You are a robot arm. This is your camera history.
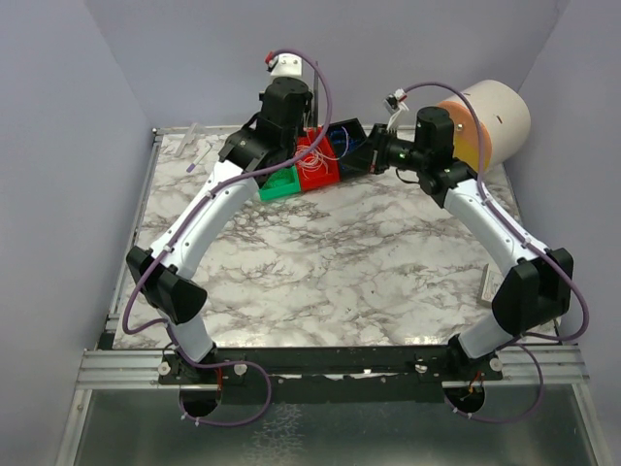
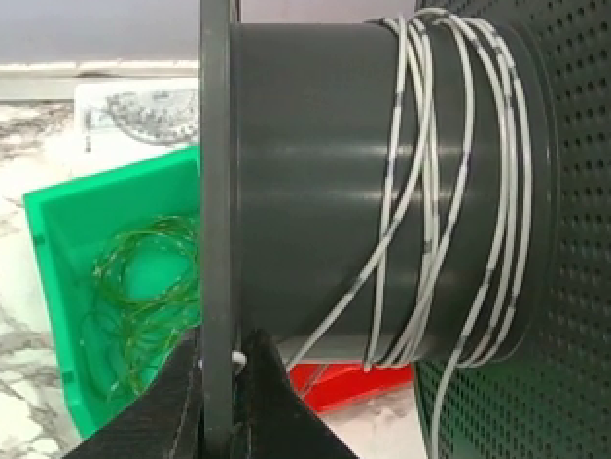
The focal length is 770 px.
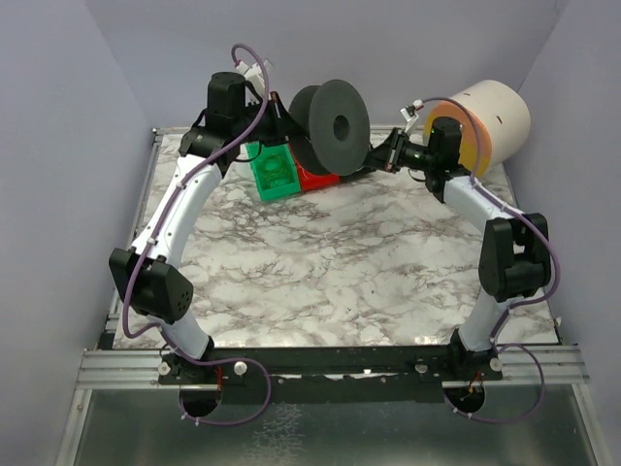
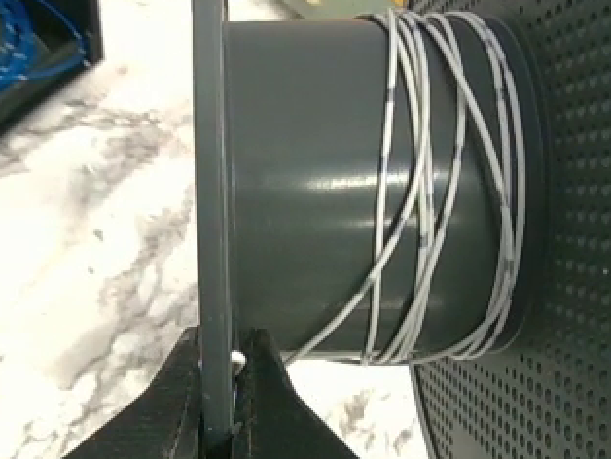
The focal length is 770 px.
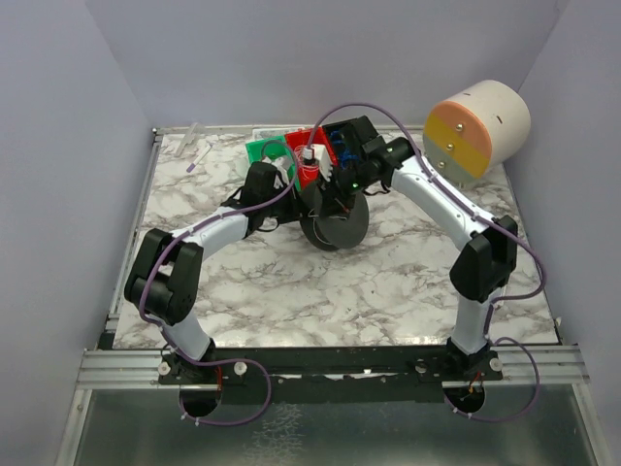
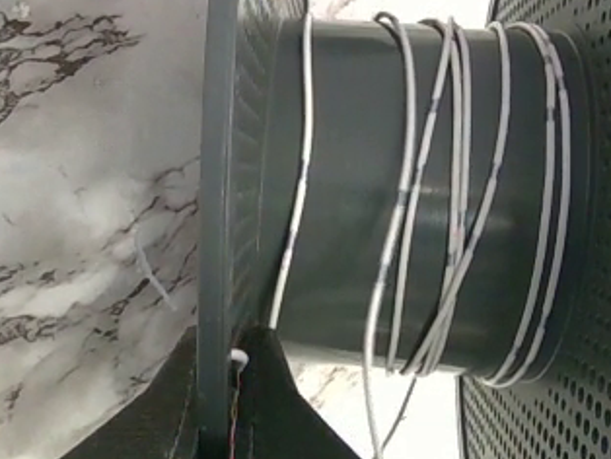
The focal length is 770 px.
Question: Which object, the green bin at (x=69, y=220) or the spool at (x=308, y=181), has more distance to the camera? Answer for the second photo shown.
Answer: the green bin

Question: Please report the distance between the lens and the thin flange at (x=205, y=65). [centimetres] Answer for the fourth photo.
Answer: approximately 9.0 centimetres

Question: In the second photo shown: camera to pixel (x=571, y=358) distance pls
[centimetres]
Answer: approximately 14.2 centimetres

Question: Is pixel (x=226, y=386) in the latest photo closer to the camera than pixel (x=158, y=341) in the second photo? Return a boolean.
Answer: true

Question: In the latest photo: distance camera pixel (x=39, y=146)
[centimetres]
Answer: approximately 21.6 centimetres

